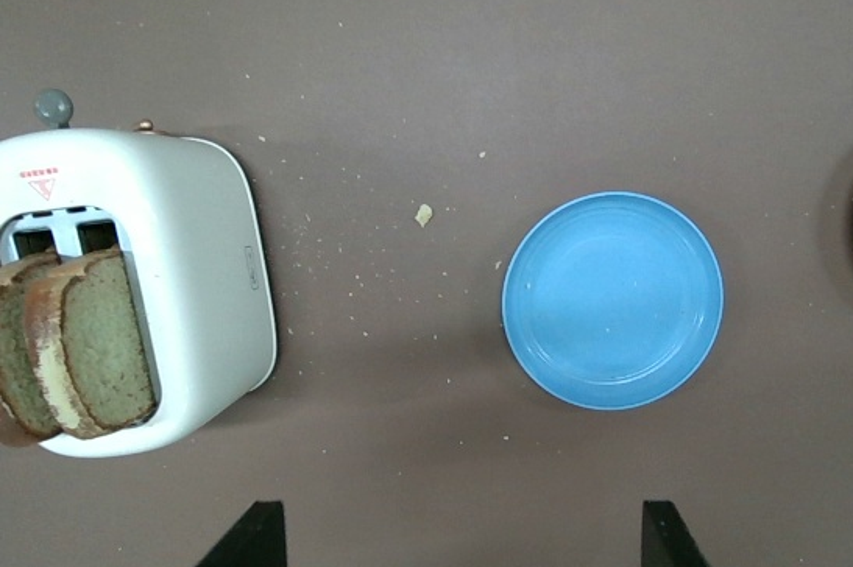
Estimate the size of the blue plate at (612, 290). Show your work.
True size ≈ 19.9 cm
Opposite edges: (502, 300), (722, 300)
Apparent size = 722 − 502 = 220 px
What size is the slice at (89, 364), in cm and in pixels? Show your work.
True size ≈ 10.2 cm
Opposite edges: (66, 263), (105, 432)
Apparent size = √((105 − 66)² + (432 − 263)²) = 173 px
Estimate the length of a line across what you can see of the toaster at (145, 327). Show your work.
True size ≈ 21.3 cm
Opposite edges: (106, 129), (169, 442)
Apparent size = √((169 − 106)² + (442 − 129)²) = 319 px
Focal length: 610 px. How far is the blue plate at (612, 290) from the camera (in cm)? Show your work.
Distance from the camera = focal length × true size ÷ apparent size = 610 × 19.9 ÷ 220 = 55.2 cm
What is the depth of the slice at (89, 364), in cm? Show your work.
Distance from the camera = focal length × true size ÷ apparent size = 610 × 10.2 ÷ 173 = 36.0 cm
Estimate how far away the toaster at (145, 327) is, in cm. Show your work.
Distance from the camera = focal length × true size ÷ apparent size = 610 × 21.3 ÷ 319 = 40.7 cm
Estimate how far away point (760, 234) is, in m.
0.558
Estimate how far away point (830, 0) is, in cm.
52.6
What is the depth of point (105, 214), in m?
0.390
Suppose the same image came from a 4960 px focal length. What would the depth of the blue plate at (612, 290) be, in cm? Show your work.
Distance from the camera = focal length × true size ÷ apparent size = 4960 × 19.9 ÷ 220 = 448.7 cm
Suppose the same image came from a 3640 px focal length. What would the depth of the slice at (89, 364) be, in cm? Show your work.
Distance from the camera = focal length × true size ÷ apparent size = 3640 × 10.2 ÷ 173 = 214.6 cm
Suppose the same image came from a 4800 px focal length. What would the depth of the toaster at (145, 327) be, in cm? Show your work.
Distance from the camera = focal length × true size ÷ apparent size = 4800 × 21.3 ÷ 319 = 320.5 cm
